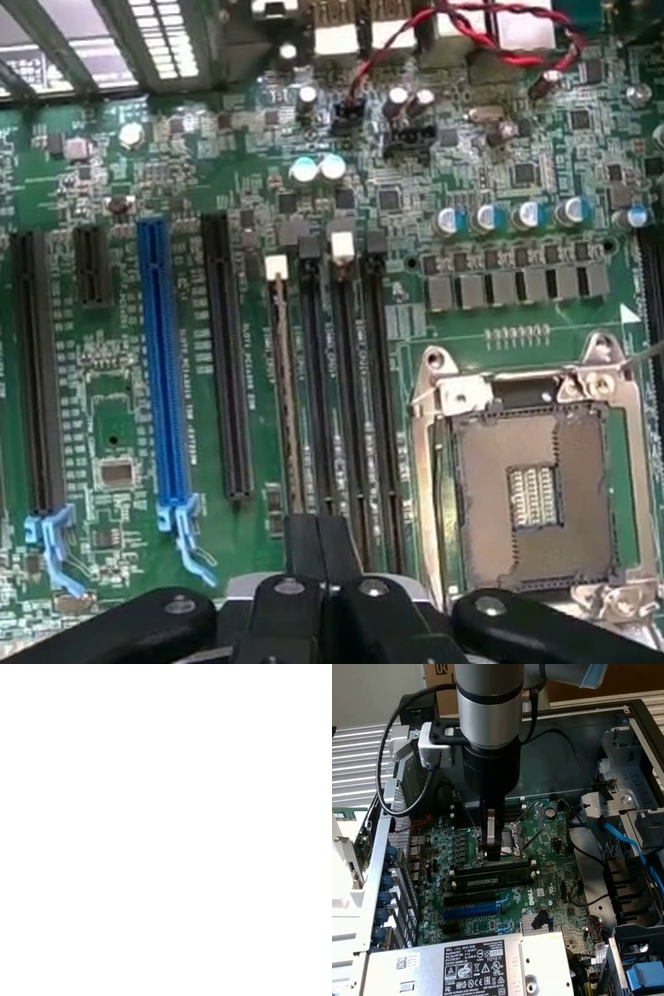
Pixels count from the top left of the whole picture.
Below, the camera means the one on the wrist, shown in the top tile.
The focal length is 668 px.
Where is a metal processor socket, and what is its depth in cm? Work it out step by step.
Location: (538, 489)
Endpoints: (415, 480), (645, 461)
Apparent size = √((645 − 415)² + (480 − 461)²) = 231 px
Physical size ≈ 7.7 cm
Depth = focal length × physical size ÷ apparent size = 668 × 7.7 ÷ 231 = 22.3 cm
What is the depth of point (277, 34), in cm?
21.8
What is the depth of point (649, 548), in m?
0.217
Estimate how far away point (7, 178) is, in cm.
22.1
